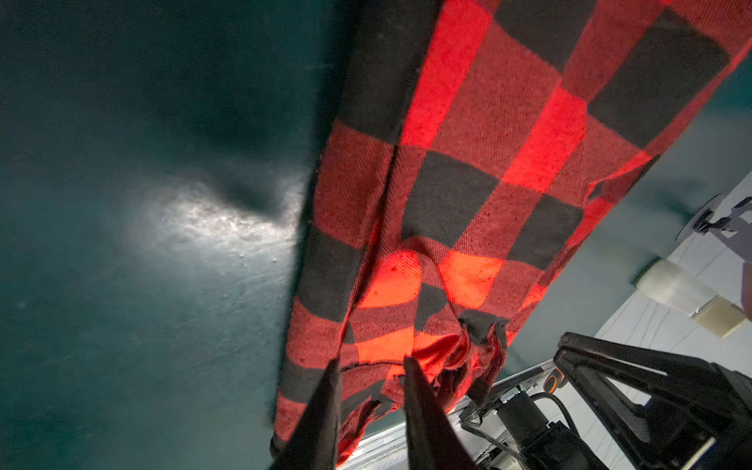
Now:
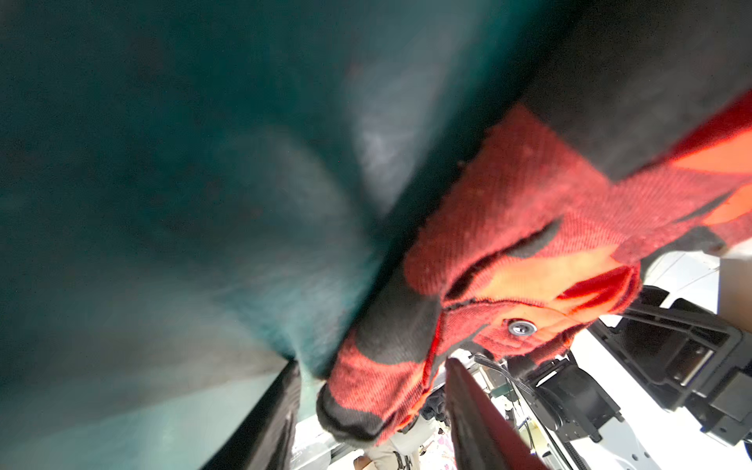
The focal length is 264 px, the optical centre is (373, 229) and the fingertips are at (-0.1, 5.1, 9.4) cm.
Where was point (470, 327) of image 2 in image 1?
[364, 382]
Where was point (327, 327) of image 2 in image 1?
[260, 381]
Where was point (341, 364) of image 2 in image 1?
[279, 409]
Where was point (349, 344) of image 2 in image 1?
[280, 395]
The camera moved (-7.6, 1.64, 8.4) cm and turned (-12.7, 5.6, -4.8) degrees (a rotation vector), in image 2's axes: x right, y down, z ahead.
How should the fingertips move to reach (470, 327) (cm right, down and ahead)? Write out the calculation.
Match in image 1: (364, 382)
Lens distortion: small
Corrected for the turn = (364, 382) rotated by (12.7, -5.6, 4.8) degrees = (331, 311)
Disparity in x = 331 - 470 = -139 px
Pixels from centre = 331 - 373 = -42 px
Depth = (focal length * move right - pixels from centre * move ahead) / disparity = (264 * (-7.6) - (-42) * 8.4) / (-139) = (-2006.4 - (-352.8)) / (-139) = -1653.6 / (-139) = 11.9 cm
Right of the camera ≈ 4.4 cm
Down from the camera ≈ 4.2 cm
From the fingertips = (right, down, depth) - fingertips = (4.4, 4.2, 11.9) - (-0.1, 5.1, 9.4) = (4.5, -0.9, 2.5) cm
Would the fingertips close on that exact spot? no
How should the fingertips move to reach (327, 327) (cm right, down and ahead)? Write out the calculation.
Match in image 1: (260, 381)
Lens distortion: small
Corrected for the turn = (260, 381) rotated by (12.7, -5.6, 4.8) degrees = (231, 306)
Disparity in x = 231 - 327 = -96 px
Pixels from centre = 231 - 373 = -142 px
Depth = (focal length * move right - pixels from centre * move ahead) / disparity = (264 * (-7.6) - (-142) * 8.4) / (-96) = (-2006.4 - (-1192.8)) / (-96) = -813.6 / (-96) = 8.5 cm
Right of the camera ≈ -1.5 cm
Down from the camera ≈ 3.0 cm
From the fingertips = (right, down, depth) - fingertips = (-1.5, 3.0, 8.5) - (-0.1, 5.1, 9.4) = (-1.4, -2.1, -0.9) cm
Would the fingertips close on that exact spot? no
